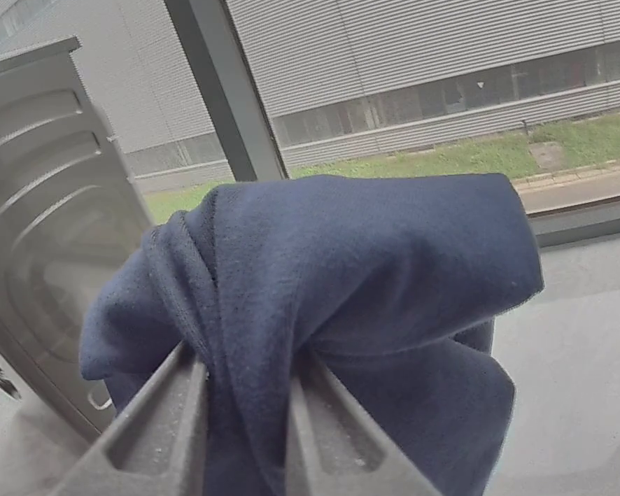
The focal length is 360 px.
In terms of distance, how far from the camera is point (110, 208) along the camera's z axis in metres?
0.60

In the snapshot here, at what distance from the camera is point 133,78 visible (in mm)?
897

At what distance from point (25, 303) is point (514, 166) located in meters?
1.09

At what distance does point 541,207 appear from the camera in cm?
95.6

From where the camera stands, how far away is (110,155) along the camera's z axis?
1.935 feet

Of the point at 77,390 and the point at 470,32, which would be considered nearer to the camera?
the point at 77,390

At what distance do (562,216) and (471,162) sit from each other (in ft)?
1.01

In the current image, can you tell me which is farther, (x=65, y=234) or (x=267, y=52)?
(x=267, y=52)

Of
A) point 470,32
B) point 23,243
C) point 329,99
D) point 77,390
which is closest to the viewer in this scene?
point 23,243

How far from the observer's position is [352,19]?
0.72m

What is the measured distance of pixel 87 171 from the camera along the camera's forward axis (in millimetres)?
545

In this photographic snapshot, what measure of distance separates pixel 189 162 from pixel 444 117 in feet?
2.43

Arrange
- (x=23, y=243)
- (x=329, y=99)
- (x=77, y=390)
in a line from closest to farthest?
(x=23, y=243)
(x=77, y=390)
(x=329, y=99)

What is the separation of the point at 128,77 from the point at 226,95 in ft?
1.33

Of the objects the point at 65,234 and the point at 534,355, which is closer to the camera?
the point at 65,234

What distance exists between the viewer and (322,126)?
0.92 m

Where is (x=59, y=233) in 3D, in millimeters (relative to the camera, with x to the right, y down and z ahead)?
(-394, -4, 499)

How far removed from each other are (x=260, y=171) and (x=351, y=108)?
0.28 metres

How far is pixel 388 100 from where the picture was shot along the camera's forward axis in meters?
0.84

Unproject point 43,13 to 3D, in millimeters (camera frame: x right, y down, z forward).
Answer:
(-856, -723, 801)

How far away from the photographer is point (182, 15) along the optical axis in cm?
63.6

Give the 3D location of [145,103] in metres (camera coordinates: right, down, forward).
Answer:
(-0.489, -0.419, 0.948)

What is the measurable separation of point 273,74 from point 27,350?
79.1 cm
